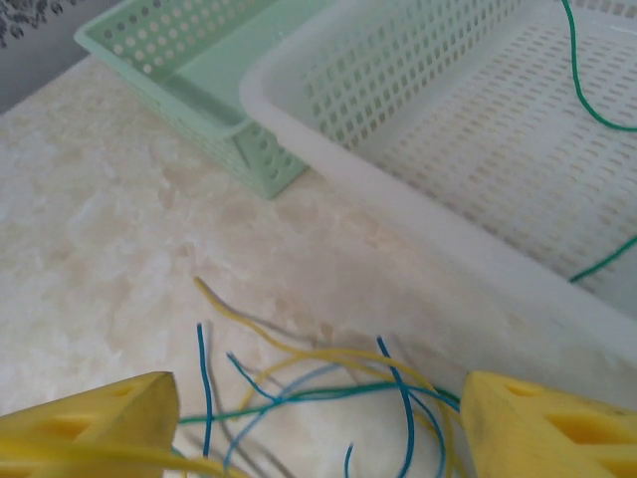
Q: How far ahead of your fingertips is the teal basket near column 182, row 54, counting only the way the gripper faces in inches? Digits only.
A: 16.3
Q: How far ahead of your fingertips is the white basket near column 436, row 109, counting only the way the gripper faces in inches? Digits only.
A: 10.6
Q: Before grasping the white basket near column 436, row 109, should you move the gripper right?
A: Yep.
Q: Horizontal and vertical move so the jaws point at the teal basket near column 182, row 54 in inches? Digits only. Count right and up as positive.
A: (-5.9, +2.9)
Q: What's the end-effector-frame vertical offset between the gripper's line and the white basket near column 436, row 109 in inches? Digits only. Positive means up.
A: +1.3
